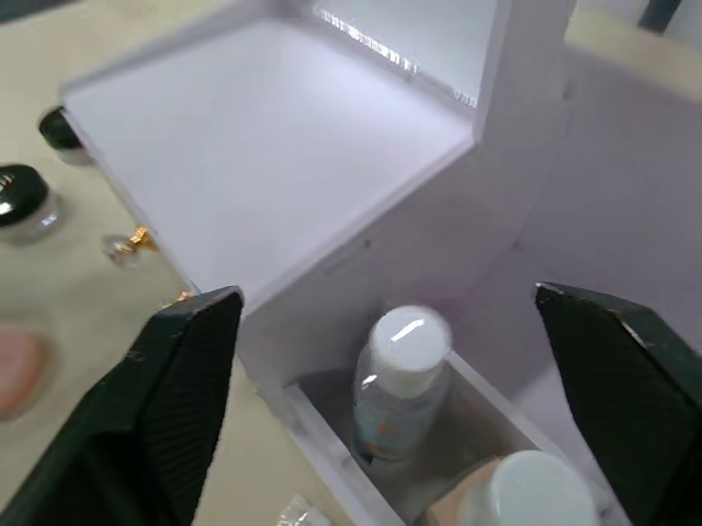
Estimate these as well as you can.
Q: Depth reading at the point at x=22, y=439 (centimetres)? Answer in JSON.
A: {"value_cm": 22.4}
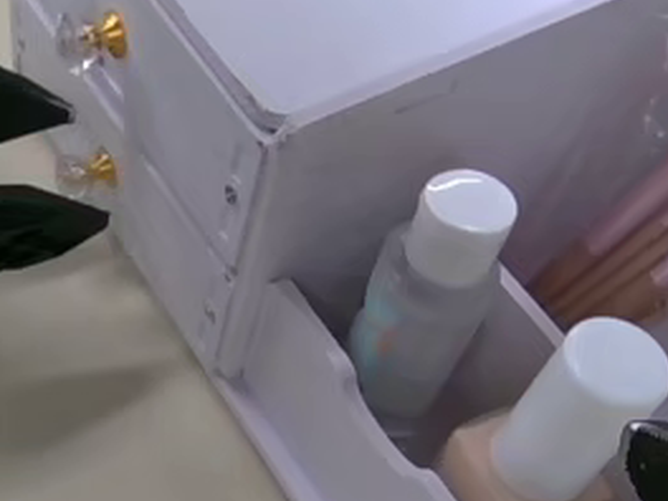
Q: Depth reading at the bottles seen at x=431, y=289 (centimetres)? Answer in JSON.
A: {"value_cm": 25.2}
